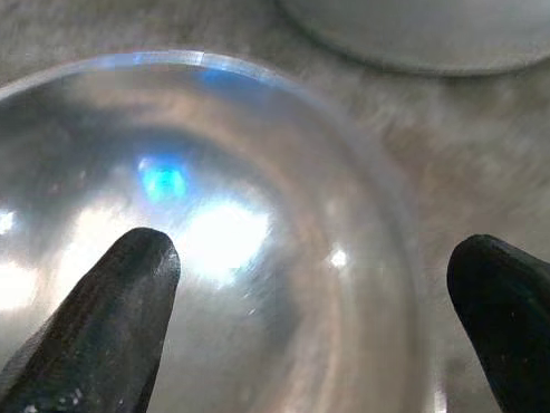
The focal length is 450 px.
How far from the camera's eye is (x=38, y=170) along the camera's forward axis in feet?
0.503

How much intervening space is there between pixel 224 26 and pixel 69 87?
0.395 feet

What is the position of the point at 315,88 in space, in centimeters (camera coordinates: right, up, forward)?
(1.9, 5.5, 21.1)

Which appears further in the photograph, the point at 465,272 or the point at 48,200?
the point at 48,200

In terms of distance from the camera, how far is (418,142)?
190mm

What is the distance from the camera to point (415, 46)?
0.189m

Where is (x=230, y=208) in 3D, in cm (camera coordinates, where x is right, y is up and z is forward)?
(-1.7, -0.1, 17.0)

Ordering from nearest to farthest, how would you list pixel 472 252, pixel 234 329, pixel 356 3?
1. pixel 472 252
2. pixel 234 329
3. pixel 356 3

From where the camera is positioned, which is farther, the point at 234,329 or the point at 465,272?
the point at 234,329

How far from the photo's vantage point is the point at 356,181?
17.1 cm

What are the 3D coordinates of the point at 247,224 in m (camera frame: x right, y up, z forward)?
(-0.010, -0.007, 0.167)

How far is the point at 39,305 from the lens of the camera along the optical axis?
6.21 inches

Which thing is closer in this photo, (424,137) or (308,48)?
(424,137)

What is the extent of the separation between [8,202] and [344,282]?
119 mm

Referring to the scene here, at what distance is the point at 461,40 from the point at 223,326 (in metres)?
0.143

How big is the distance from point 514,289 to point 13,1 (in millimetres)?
308

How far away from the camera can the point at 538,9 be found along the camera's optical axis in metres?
0.165

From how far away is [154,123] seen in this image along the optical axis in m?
0.161

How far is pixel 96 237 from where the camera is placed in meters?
0.167

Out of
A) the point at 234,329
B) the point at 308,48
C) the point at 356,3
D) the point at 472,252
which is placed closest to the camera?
the point at 472,252

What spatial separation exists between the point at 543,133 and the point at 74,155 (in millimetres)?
185

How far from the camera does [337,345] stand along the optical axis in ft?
0.478
